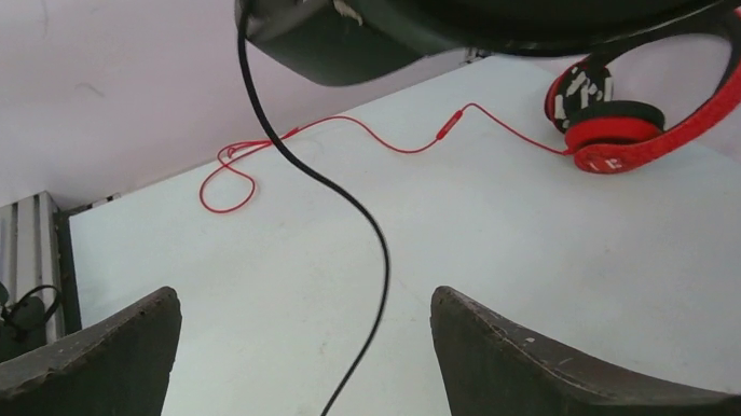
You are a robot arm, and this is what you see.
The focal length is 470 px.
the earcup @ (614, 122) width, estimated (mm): 44
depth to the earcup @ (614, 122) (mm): 461
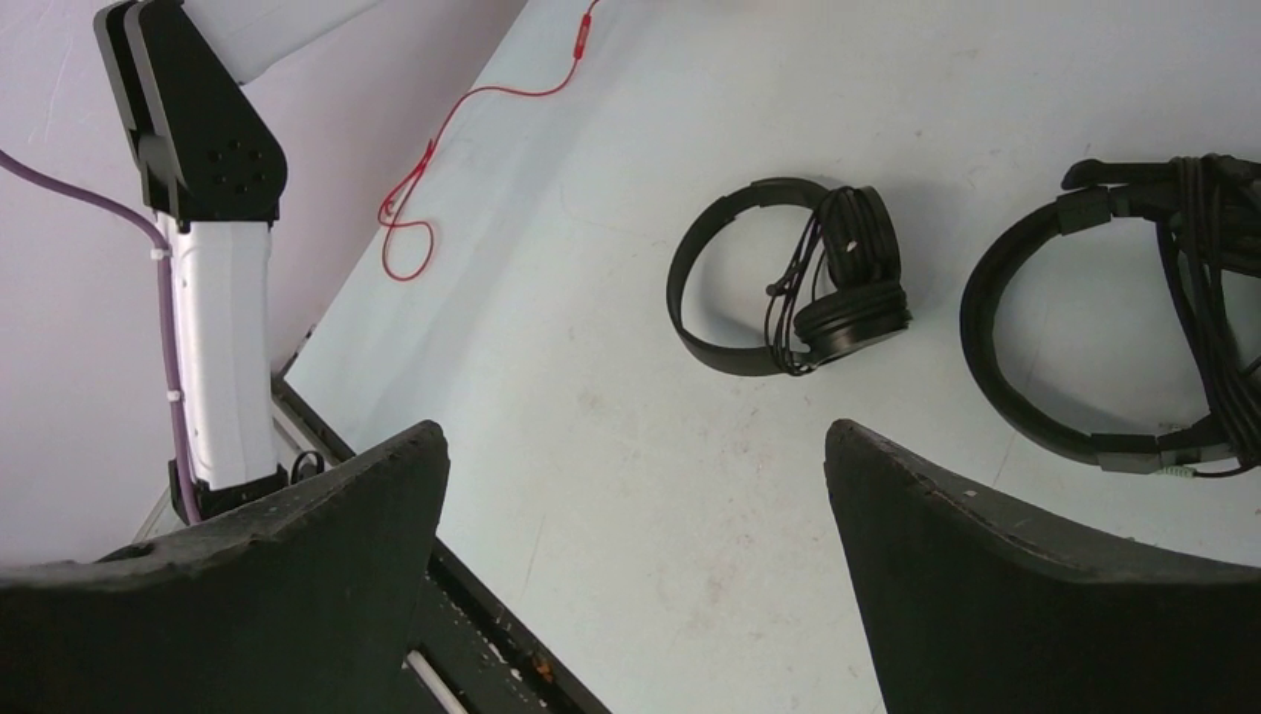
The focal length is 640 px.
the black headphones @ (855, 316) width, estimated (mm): 164
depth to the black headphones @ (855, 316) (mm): 374
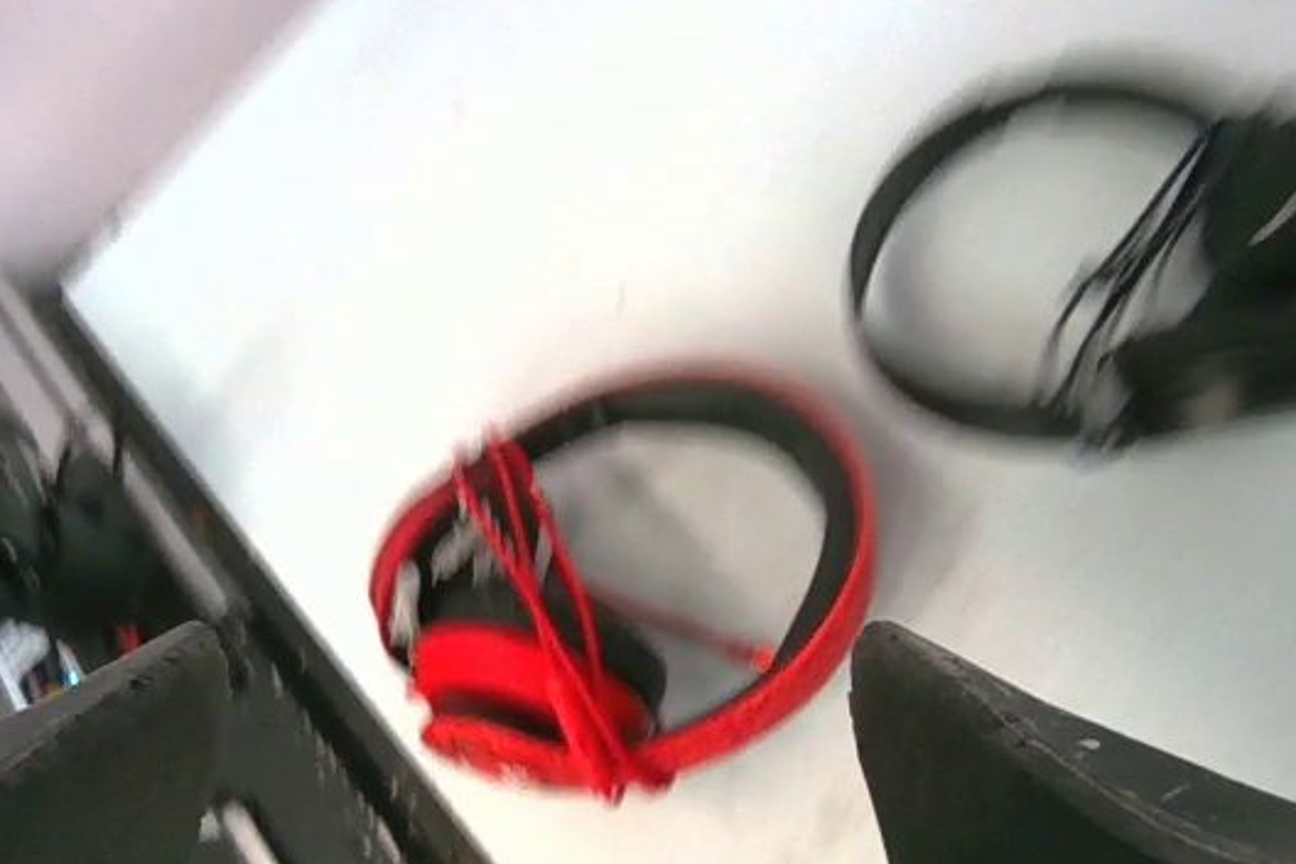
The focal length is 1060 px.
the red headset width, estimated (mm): 179
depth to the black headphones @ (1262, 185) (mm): 317
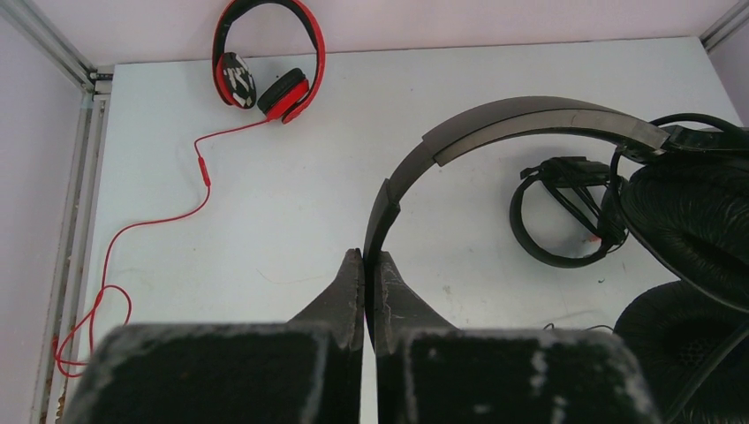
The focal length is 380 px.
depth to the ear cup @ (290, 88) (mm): 556
